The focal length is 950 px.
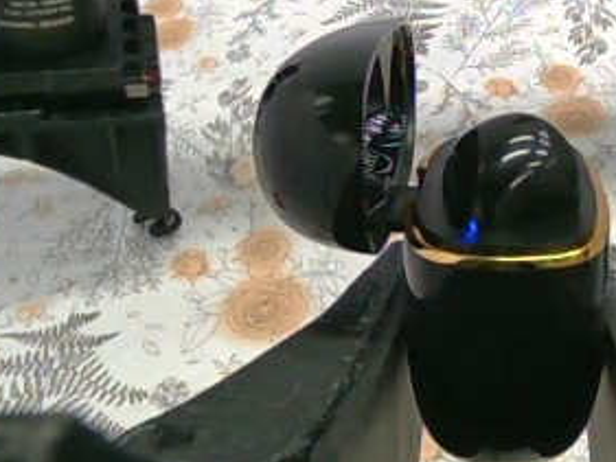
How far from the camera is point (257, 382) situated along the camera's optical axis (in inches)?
3.73

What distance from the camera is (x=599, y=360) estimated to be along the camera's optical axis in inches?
4.30

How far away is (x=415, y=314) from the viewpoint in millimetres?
110

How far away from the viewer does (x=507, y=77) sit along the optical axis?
59.8 centimetres

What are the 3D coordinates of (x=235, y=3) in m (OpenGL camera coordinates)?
(-0.052, 0.170, -0.718)

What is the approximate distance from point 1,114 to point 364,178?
37.6 cm

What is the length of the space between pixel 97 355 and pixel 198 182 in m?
0.125

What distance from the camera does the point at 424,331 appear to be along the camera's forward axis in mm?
109

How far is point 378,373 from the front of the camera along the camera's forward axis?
0.319 ft

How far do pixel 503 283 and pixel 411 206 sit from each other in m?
0.014

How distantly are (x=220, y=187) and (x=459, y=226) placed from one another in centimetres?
47.4

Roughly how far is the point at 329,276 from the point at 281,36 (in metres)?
0.237

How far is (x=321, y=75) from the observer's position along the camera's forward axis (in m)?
0.107

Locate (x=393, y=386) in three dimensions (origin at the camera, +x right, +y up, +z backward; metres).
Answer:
(0.010, -0.017, -0.108)

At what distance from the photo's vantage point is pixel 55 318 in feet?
1.708

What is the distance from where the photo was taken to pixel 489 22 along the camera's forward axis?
0.647m

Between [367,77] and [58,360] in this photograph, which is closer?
[367,77]

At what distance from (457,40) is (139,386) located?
31.2 centimetres

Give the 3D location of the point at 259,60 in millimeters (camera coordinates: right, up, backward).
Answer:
(-31, 117, -659)
